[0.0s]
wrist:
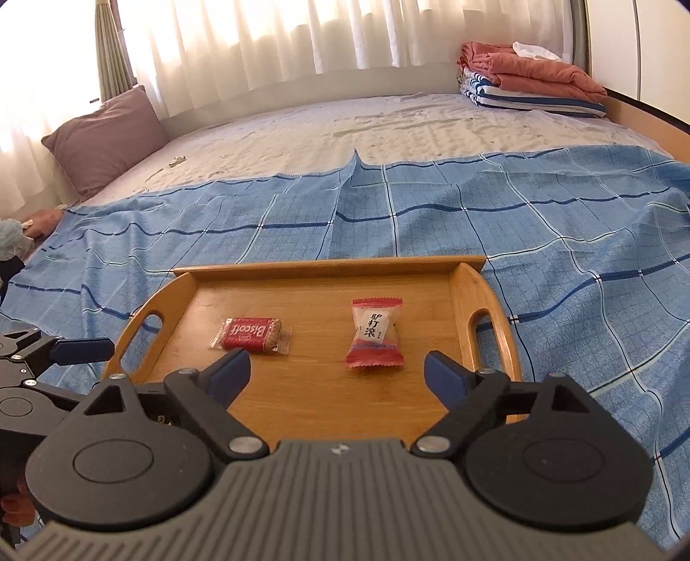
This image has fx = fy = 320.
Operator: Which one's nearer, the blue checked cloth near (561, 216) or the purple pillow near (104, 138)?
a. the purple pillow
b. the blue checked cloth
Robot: b. the blue checked cloth
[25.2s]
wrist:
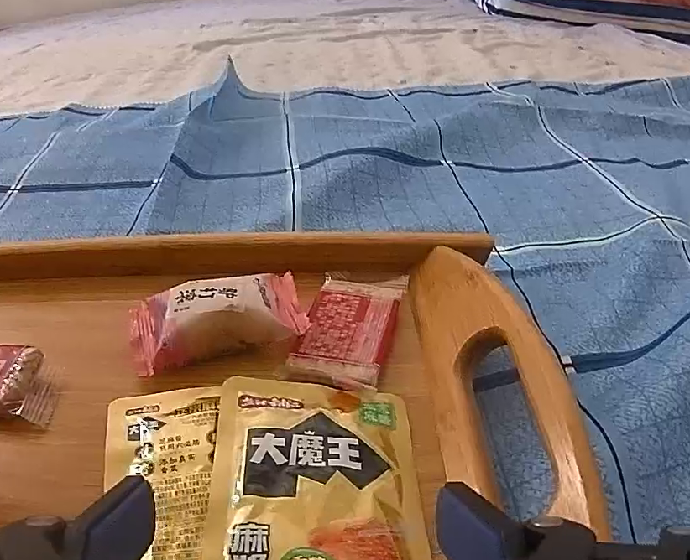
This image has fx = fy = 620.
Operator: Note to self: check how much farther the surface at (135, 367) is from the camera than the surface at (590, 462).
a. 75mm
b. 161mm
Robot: a. 75mm
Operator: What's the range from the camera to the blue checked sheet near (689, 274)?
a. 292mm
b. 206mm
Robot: a. 292mm
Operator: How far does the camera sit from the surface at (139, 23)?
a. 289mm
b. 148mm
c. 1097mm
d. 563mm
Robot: c. 1097mm
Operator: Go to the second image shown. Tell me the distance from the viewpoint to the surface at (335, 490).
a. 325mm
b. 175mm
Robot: b. 175mm
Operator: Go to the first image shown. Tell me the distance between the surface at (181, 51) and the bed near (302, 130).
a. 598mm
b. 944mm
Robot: b. 944mm
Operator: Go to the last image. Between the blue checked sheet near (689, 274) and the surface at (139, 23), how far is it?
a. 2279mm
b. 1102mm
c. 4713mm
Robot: b. 1102mm
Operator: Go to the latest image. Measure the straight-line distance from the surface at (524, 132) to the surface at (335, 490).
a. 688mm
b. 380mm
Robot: b. 380mm
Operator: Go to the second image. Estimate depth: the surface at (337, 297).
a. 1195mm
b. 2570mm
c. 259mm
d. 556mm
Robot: c. 259mm
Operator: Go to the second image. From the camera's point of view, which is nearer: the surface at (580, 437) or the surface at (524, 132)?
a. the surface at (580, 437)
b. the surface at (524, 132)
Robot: a. the surface at (580, 437)
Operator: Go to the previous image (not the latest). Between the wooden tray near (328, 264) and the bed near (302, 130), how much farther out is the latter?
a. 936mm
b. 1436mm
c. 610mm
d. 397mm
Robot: c. 610mm
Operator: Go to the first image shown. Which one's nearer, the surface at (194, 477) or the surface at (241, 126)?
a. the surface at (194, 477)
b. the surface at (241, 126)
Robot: a. the surface at (194, 477)
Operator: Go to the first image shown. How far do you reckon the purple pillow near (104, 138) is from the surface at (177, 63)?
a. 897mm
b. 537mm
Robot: b. 537mm
